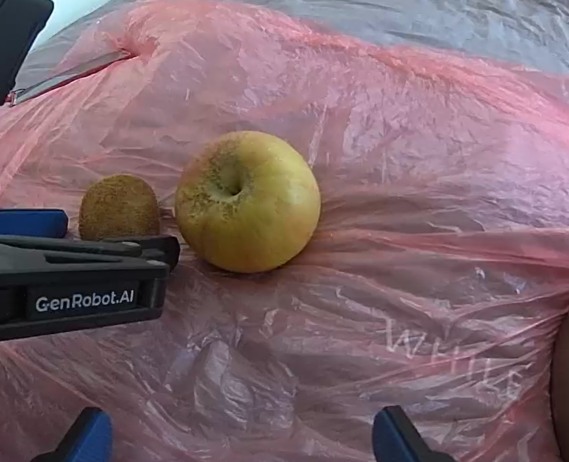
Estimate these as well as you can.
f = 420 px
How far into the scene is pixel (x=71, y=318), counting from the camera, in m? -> 0.102 m
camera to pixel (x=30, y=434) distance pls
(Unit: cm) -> 12.7 cm
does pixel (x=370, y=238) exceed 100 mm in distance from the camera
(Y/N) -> Y
